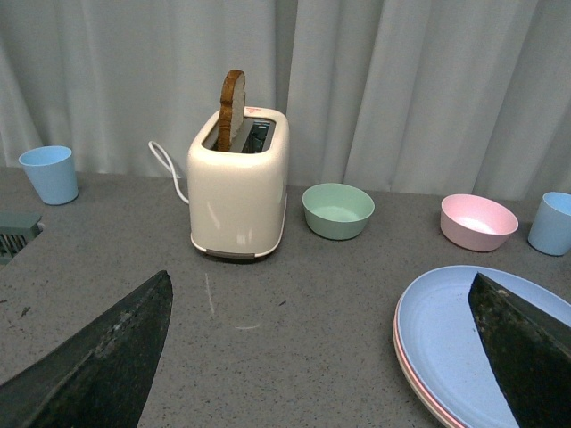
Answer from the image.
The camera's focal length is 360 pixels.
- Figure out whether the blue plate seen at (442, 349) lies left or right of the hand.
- The blue plate seen at (442, 349)? right.
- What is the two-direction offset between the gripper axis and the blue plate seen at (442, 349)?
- It's 17.0 centimeters right and 26.3 centimeters down in the gripper's frame.
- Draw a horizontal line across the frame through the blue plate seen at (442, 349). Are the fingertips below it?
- No.
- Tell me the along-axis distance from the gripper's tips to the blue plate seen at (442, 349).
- About 19.4 centimeters, forward only.
